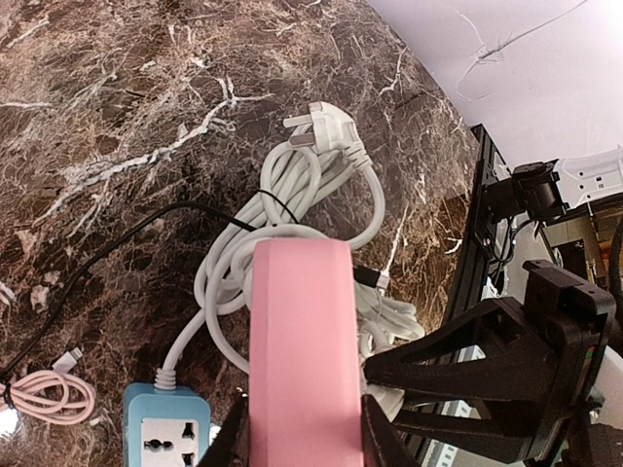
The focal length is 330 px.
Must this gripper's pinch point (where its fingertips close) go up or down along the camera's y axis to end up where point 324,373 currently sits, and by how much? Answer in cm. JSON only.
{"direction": "up", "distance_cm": 1.8}

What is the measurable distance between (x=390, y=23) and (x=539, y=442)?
26.57 inches

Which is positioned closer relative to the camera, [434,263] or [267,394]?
[267,394]

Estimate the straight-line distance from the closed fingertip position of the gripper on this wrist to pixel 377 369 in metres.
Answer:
0.049

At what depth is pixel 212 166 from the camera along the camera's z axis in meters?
0.244

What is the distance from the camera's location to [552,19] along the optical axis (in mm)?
391

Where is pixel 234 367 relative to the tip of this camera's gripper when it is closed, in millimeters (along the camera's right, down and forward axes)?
(-51, 38, 125)

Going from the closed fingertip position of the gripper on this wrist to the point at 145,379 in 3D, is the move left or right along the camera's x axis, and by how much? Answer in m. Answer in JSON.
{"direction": "left", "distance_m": 0.102}

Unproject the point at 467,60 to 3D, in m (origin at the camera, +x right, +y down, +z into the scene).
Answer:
(0.323, -0.341, 0.539)

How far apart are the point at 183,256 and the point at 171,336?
0.178 ft

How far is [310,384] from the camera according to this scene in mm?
81

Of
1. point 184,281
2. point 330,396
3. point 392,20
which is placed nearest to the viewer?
point 330,396

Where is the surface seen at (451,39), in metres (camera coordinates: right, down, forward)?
(0.284, -0.375, 0.522)

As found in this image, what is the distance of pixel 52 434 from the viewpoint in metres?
0.136

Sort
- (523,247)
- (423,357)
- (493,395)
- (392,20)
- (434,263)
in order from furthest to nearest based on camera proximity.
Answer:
(523,247) > (392,20) > (434,263) > (423,357) > (493,395)

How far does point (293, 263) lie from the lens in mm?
98

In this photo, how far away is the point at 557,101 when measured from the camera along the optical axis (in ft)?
1.638

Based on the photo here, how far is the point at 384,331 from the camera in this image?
6.26 inches

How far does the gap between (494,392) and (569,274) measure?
66mm

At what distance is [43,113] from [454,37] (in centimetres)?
65.0

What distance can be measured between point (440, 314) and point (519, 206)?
0.780 feet

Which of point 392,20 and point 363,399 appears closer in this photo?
point 363,399

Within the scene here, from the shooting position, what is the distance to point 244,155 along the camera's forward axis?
0.263 metres

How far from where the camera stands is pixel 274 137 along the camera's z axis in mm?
285

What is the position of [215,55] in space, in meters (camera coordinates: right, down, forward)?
(-0.080, -0.164, 0.269)

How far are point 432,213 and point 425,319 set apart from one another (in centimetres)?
13.7

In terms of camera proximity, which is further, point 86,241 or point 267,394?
point 86,241
